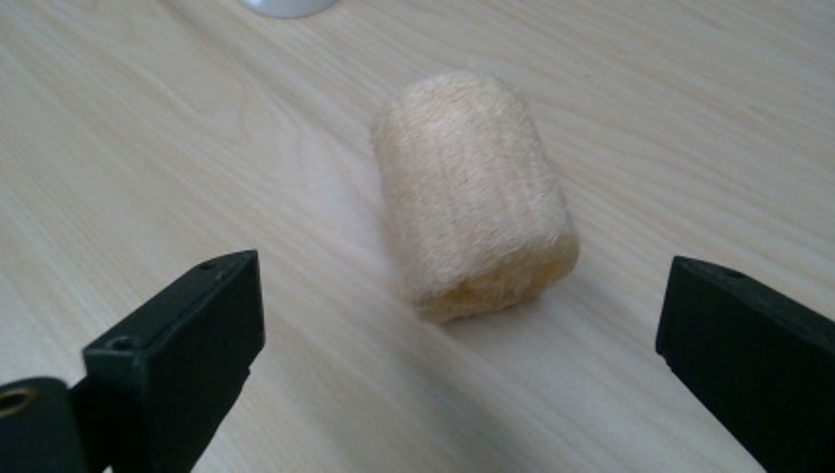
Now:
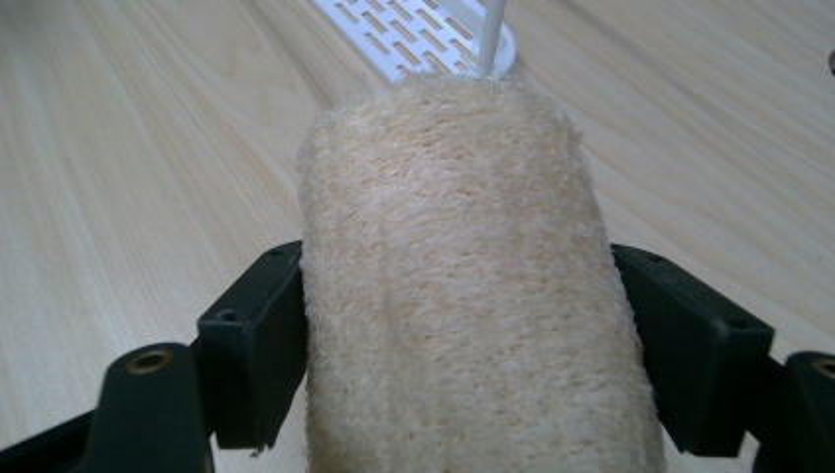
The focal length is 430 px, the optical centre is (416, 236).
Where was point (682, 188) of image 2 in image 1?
[487, 44]
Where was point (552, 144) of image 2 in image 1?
moved
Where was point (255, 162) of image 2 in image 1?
[126, 72]
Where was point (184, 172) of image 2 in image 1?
[59, 87]
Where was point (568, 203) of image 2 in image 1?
moved
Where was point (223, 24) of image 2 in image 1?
out of view
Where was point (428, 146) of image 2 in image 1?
moved
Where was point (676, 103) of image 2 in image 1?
out of view
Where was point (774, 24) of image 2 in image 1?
out of view
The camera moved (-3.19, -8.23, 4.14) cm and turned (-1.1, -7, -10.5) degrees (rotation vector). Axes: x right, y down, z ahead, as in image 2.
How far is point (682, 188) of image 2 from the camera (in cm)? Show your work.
In image 1: (487, 44)
Lens distortion: small
Corrected for the turn = (487, 44) rotated by (1.1, 7, 10.5) degrees = (579, 49)
Shift in y = 49 - 188 = -139 px
Pixels from centre = 49 - 236 = -187 px
Depth = (focal length · move down - pixels from centre · move ahead) / shift = (430 · (-8.23) - (-187) · 4.14) / (-139) = (-3538.9 - (-774.18)) / (-139) = -2764.72 / (-139) = 19.9 cm
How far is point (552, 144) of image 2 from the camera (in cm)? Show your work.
In image 1: it moved, so can't triangulate
Depth by eye ≈ 7.9 cm
